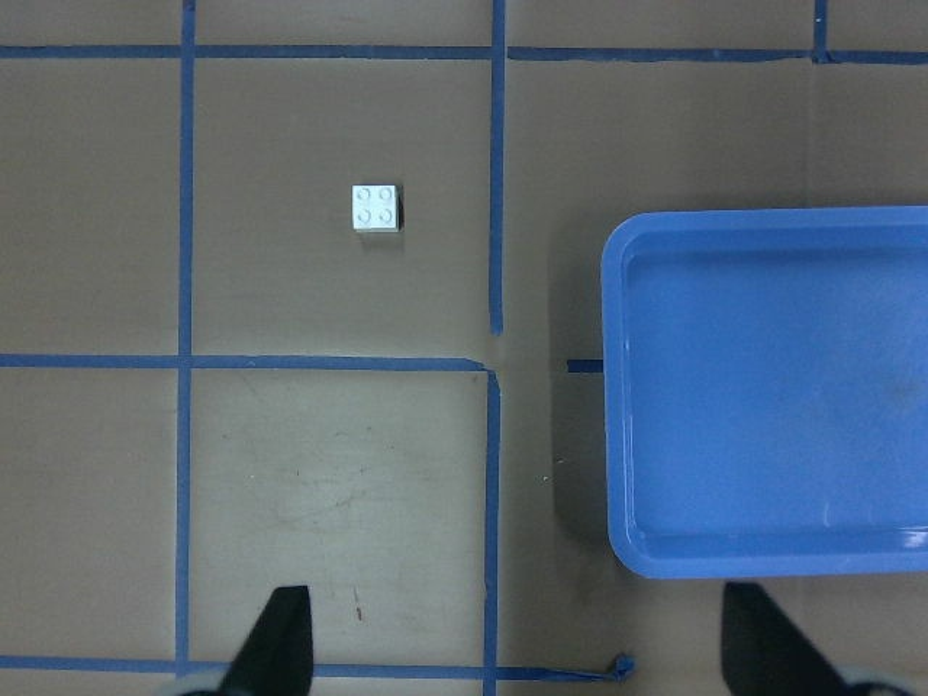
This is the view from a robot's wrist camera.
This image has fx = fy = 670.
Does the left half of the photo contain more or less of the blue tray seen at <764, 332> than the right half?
less
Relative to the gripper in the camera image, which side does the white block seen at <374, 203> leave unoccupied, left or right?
right
